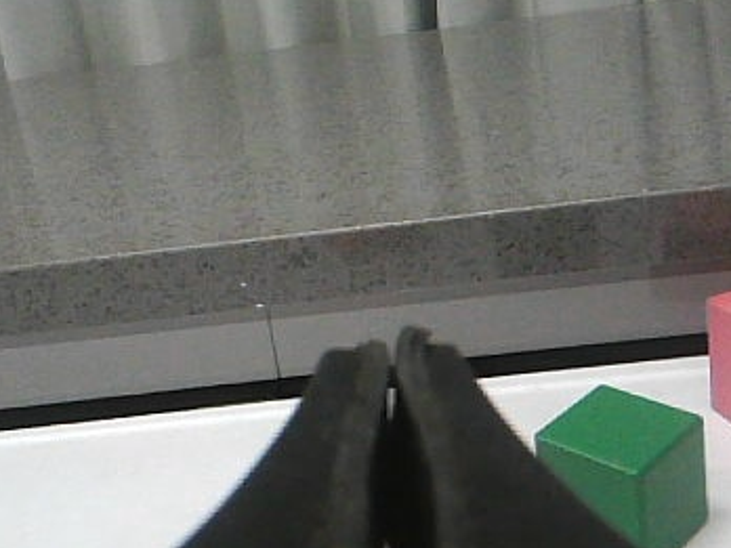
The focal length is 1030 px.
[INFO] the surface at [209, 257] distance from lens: 21.7 inches
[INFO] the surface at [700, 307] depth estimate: 21.7 inches
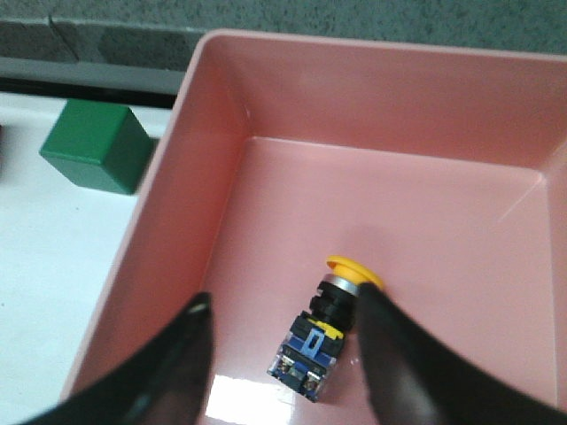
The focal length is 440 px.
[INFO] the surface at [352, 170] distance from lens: 12.4 inches
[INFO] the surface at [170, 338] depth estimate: 3.3 inches
